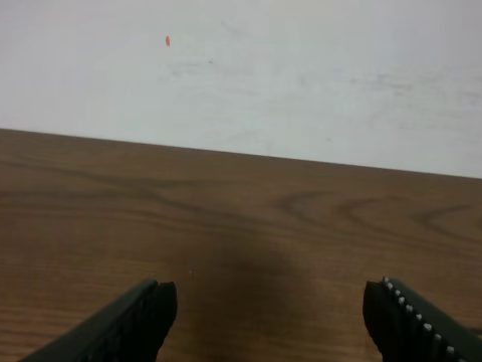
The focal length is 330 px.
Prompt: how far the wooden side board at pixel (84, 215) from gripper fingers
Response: 16.0 inches.

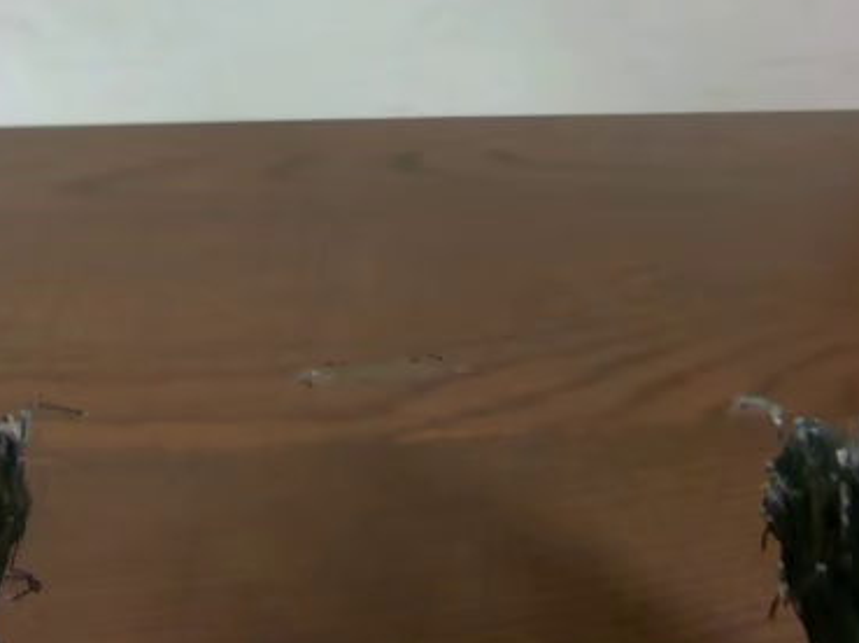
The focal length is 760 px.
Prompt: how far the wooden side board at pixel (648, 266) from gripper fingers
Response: 15.6 inches.

